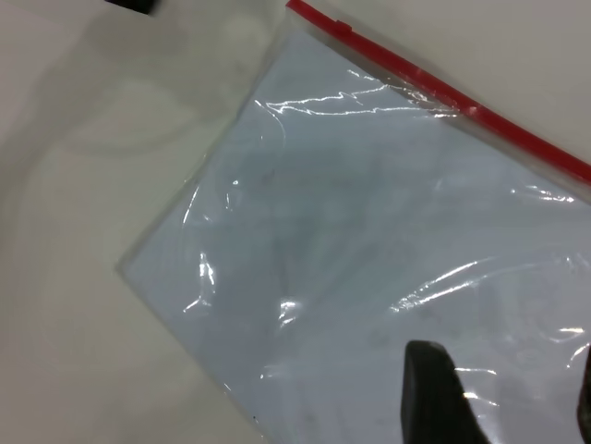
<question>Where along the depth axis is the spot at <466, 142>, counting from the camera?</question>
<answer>32.8 cm</answer>
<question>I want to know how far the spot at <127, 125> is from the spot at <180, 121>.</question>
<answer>4.7 cm</answer>
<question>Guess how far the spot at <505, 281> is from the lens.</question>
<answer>29.9 cm</answer>
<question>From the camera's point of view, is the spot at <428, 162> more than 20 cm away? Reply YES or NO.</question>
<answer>YES</answer>
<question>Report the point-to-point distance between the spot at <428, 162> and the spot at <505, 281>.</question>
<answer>8.2 cm</answer>
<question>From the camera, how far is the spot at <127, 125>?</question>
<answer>42.8 cm</answer>
